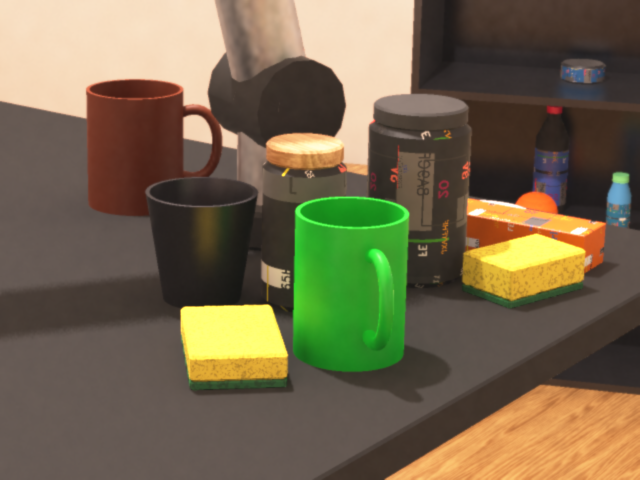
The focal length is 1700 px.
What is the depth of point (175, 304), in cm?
133.1
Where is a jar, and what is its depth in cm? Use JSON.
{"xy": [424, 178], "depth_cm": 135.6}
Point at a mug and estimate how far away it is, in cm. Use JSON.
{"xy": [350, 283], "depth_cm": 118.9}
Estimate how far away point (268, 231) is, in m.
1.31
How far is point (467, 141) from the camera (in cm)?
137.1
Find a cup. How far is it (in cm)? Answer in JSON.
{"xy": [201, 238], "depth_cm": 129.9}
